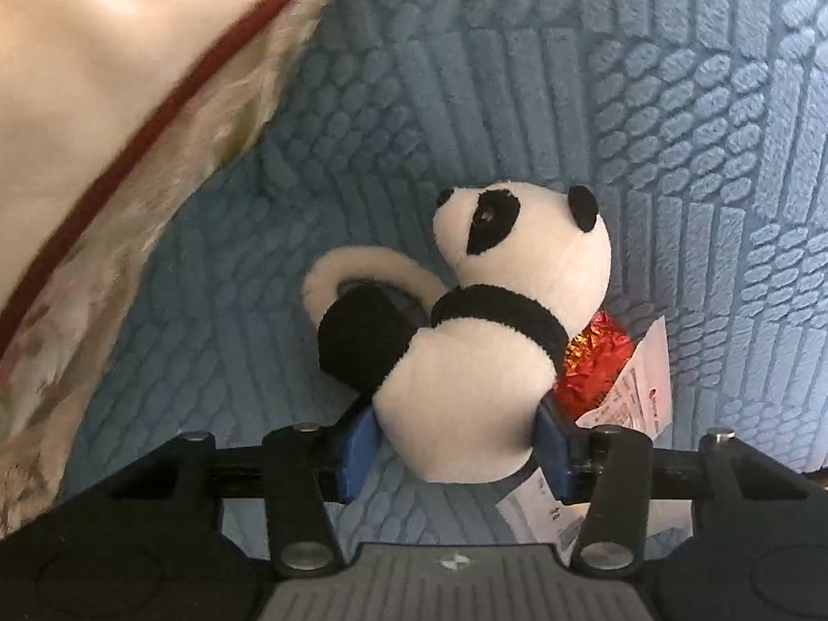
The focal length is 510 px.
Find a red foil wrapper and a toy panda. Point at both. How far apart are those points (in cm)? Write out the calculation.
Red foil wrapper: at (600, 351), depth ≈ 20.1 cm
Toy panda: at (457, 388), depth ≈ 13.2 cm
Gap in the image plane ≈ 5.8 cm
Depth gap = 20.1 − 13.2 = 6.9 cm
Straight-line distance = √(gap in the image plane² + depth gap²) = √(5.8² + 6.9²) = 9.0 cm
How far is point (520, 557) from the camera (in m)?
0.060
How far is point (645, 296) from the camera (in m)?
0.193
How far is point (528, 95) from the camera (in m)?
0.139
